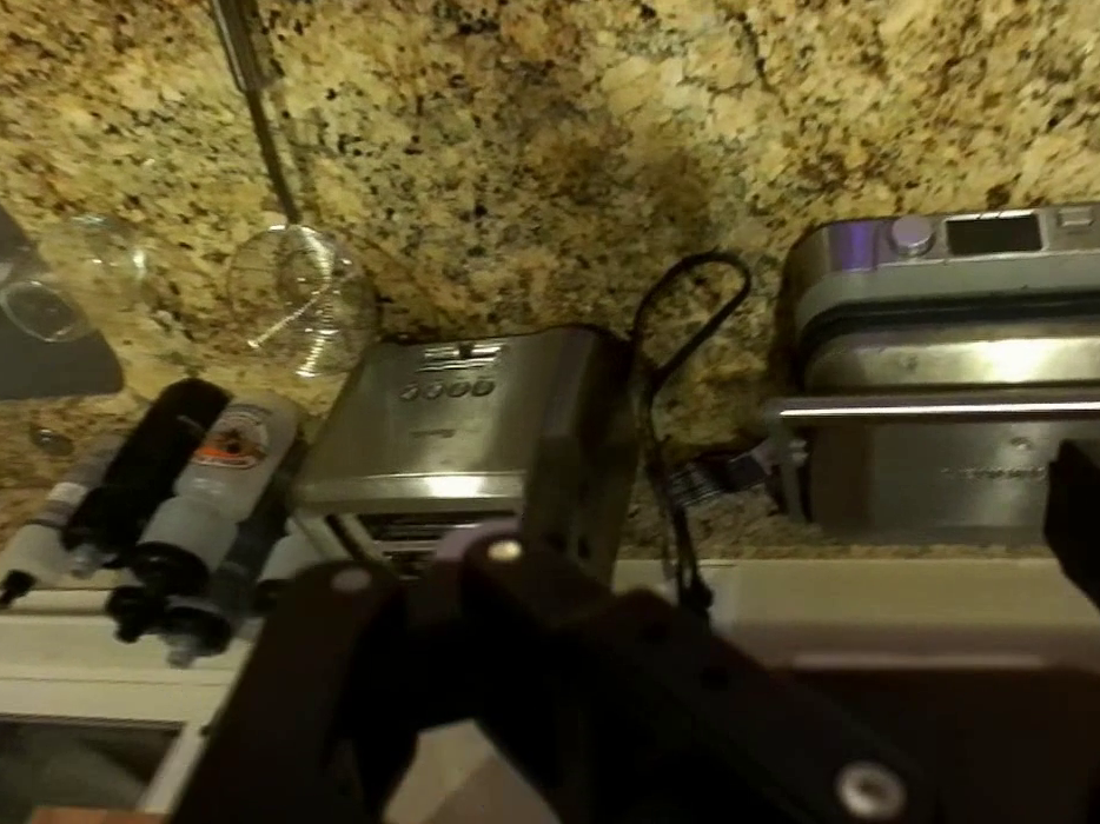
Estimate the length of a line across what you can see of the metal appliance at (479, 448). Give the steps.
True size: about 28.9 cm
Edges: (313, 444), (636, 452)
Apparent size = sqrt((636 - 313)^2 + (452 - 444)^2) = 323 px
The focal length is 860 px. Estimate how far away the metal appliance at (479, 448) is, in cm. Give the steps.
Depth = focal length * true size / apparent size = 860 * 28.9 / 323 = 76.9 cm
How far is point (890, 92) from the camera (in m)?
0.598
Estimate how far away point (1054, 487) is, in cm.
15.7
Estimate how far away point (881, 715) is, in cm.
8.8
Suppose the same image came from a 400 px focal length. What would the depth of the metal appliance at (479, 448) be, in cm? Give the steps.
Depth = focal length * true size / apparent size = 400 * 28.9 / 323 = 35.8 cm
